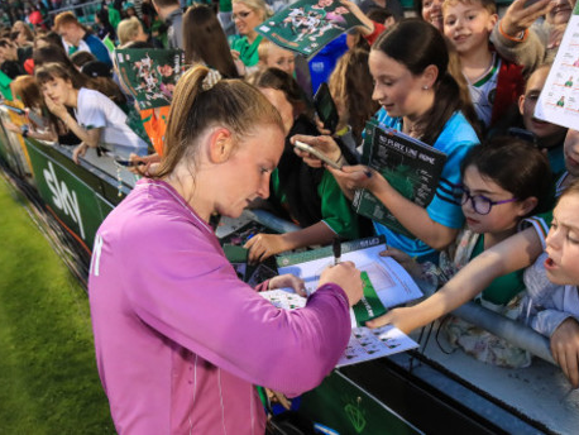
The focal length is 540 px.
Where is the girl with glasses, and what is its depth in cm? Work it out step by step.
Position in the image: (489, 224)
Opposite edges: (477, 358), (510, 138)
Apparent span = sqrt((510 - 477)**2 + (358 - 138)**2) = 222 px
Real span ~ 46.0 cm
Depth = focal length * real span / apparent span = 540 * 46.0 / 222 = 111.9 cm
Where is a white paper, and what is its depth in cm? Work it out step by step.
Position in the image: (359, 335)
Opposite edges: (259, 294), (415, 348)
Apparent span = sqrt((415 - 259)**2 + (348 - 294)**2) = 165 px
Real span ~ 27.9 cm
Depth = focal length * real span / apparent span = 540 * 27.9 / 165 = 91.3 cm
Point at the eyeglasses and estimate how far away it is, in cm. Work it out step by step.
Position in the image: (481, 201)
Opposite edges: (462, 197), (517, 200)
Apparent span = sqrt((517 - 462)**2 + (200 - 197)**2) = 55 px
Real span ~ 11.6 cm
Depth = focal length * real span / apparent span = 540 * 11.6 / 55 = 113.9 cm
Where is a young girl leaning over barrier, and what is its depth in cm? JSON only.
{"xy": [531, 242], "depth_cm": 103.2}
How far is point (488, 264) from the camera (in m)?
1.025
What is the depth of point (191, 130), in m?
0.913
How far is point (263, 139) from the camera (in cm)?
93.3
